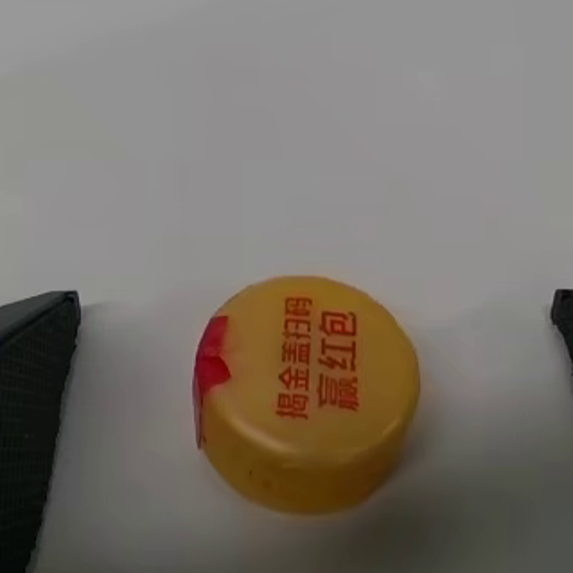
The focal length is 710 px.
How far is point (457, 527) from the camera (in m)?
0.095
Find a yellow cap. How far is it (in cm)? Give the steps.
Location: (308, 381)
Edge pixels: (263, 504), (338, 285)
Apparent size = √((338 - 263)² + (504 - 285)²) = 231 px
Real size ≈ 3.1 cm
Depth = focal length × real size / apparent size = 710 × 3.1 / 231 = 9.5 cm
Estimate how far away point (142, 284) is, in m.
0.117
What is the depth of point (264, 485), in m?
0.092
